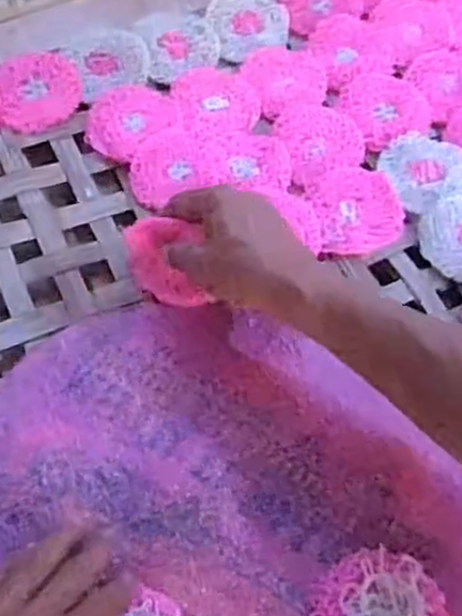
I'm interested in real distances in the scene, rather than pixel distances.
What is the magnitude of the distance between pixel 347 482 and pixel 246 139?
29.7cm

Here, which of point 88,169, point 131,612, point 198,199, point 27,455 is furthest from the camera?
point 88,169

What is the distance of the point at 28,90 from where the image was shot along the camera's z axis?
661mm

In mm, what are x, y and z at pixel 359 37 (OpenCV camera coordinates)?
(115, -242, 729)

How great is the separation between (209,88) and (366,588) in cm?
42.3

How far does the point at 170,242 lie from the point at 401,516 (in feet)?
0.780

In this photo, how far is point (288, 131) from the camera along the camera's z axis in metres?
0.673

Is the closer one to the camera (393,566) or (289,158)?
(393,566)

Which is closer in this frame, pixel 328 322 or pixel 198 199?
pixel 328 322

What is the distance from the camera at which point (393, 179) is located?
0.660m

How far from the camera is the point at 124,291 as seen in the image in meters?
0.589

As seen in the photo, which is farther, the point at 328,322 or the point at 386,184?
the point at 386,184

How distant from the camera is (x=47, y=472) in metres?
0.498

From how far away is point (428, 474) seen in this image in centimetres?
52.4

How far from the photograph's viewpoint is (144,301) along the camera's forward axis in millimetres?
578

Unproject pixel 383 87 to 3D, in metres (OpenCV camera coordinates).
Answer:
(0.131, -0.191, 0.704)

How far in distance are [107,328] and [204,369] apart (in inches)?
2.95

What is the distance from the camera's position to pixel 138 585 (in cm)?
46.5

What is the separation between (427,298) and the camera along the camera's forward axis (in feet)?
2.010

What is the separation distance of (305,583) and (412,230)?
0.962 feet

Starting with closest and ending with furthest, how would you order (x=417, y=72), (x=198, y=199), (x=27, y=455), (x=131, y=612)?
(x=131, y=612), (x=27, y=455), (x=198, y=199), (x=417, y=72)

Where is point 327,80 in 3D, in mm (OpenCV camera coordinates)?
(83, -198, 704)

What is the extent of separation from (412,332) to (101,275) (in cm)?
24.7
